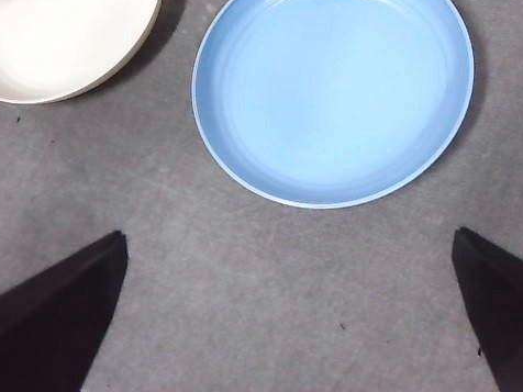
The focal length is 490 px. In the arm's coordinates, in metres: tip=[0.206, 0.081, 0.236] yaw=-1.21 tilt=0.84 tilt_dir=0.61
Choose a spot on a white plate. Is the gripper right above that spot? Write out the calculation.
White plate: at (52, 1)
Going straight down, the gripper lands at: (377, 313)
Gap right in the picture ≈ -0.277 m
Gap up in the picture ≈ 0.269 m
Picture right, in the arm's axes = (cos(yaw), sin(yaw)) = (cos(-1.21), sin(-1.21)) = (0.353, -0.936)
Picture up, in the arm's axes = (-sin(yaw), cos(yaw)) = (0.936, 0.353)
Move = gap right × picture right + gap up × picture up = -0.277 × (0.353, -0.936) + 0.269 × (0.936, 0.353) = (0.154, 0.354) m
Goal = tip + move = (0.206, 0.081) + (0.154, 0.354) = (0.360, 0.435) m
Distance to move = √(0.154² + 0.354²) = 0.386 m
Lined up (within 0.02 m)? 0.386 ≥ 0.02, so no
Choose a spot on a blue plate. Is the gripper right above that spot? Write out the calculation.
Blue plate: at (331, 79)
Going straight down, the gripper lands at: (377, 313)
Gap right in the picture ≈ -0.023 m
Gap up in the picture ≈ 0.164 m
Picture right, in the arm's axes = (cos(yaw), sin(yaw)) = (cos(-1.21), sin(-1.21)) = (0.353, -0.936)
Picture up, in the arm's axes = (-sin(yaw), cos(yaw)) = (0.936, 0.353)
Move = gap right × picture right + gap up × picture up = -0.023 × (0.353, -0.936) + 0.164 × (0.936, 0.353) = (0.145, 0.079) m
Goal = tip + move = (0.206, 0.081) + (0.145, 0.079) = (0.351, 0.160) m
Distance to move = √(0.145² + 0.079²) = 0.165 m
Lined up (within 0.02 m)? 0.165 ≥ 0.02, so no
